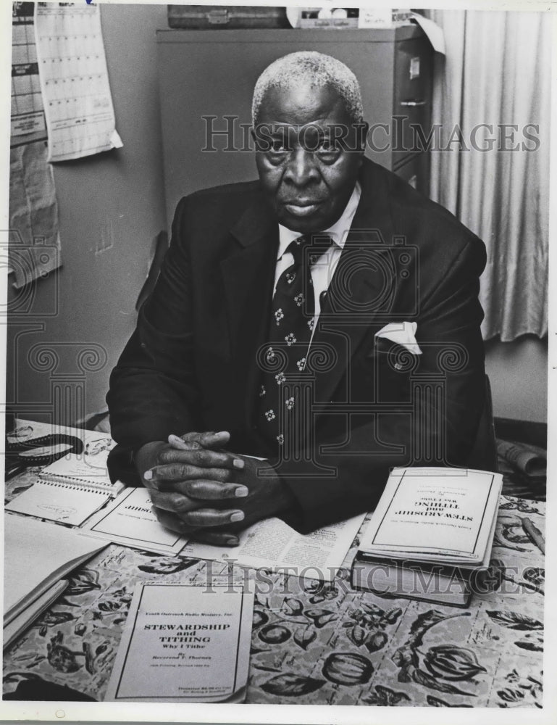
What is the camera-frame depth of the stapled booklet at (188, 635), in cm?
98.2
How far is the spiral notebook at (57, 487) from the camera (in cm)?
115.8
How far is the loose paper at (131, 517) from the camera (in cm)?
107.0
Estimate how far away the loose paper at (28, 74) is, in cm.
118.4
